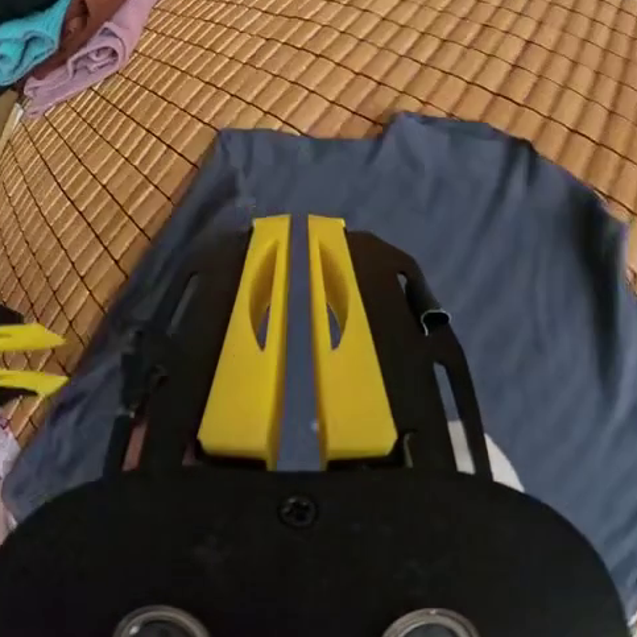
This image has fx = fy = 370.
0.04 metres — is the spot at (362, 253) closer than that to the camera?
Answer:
no
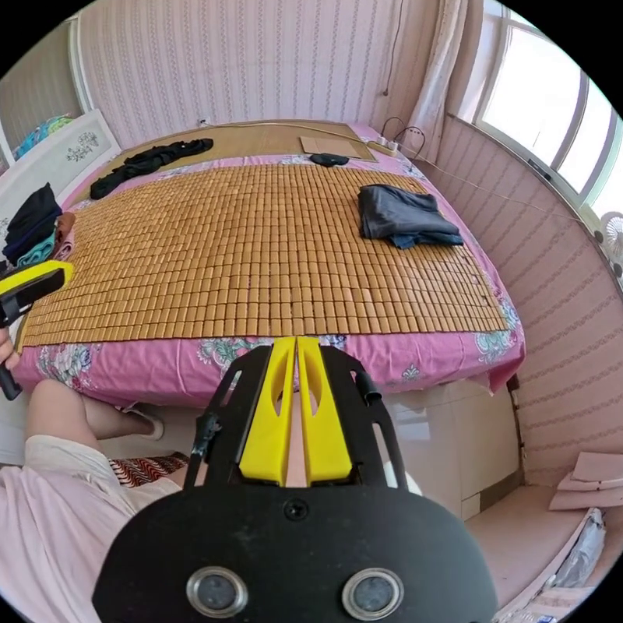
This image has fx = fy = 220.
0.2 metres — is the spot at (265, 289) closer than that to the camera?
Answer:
no
